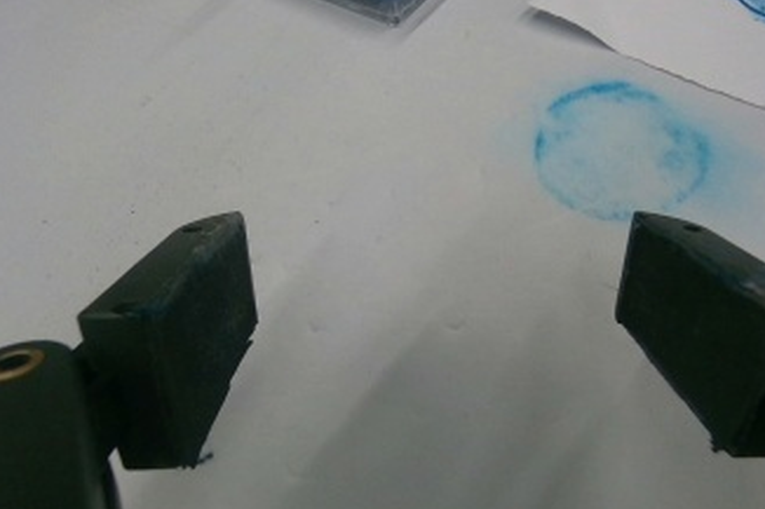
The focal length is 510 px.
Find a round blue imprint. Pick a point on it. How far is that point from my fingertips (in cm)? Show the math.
Where the fingertips would meet: pixel (433, 255), depth ≈ 10.8 cm
Round blue imprint: pixel (623, 155), depth ≈ 14.1 cm
Forward = object depth - fingertip depth = 14.1 - 10.8 = 3.3 cm
Right of the fingertips ≈ 5.4 cm
Down from the fingertips ≈ -2.9 cm
Distance = √(forward² + right² + down²) = √(3.3² + 5.4² + (-2.9)²) = 7.0 cm
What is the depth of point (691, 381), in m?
0.08
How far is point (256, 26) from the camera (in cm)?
20.1
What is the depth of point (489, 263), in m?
0.13
